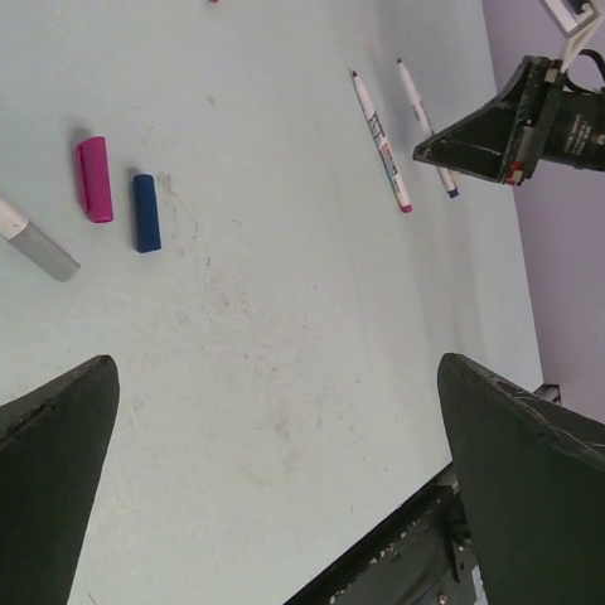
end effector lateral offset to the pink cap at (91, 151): 3.6 inches to the left.
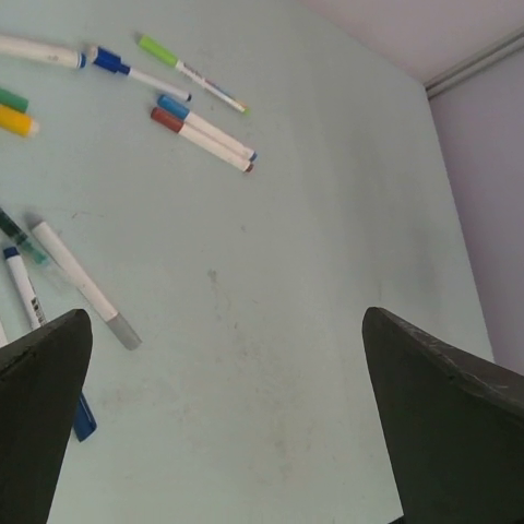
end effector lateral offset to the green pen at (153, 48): 2.9 inches to the left.
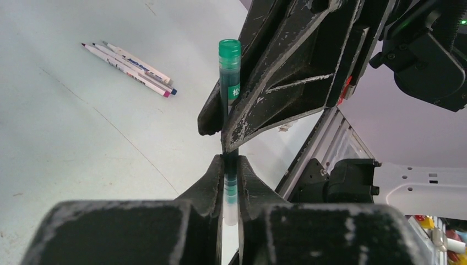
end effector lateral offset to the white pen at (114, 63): 6.7 inches to the left.
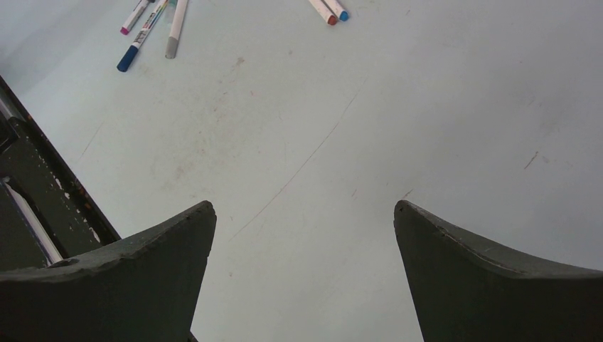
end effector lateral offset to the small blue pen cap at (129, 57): 10.1 inches to the left.
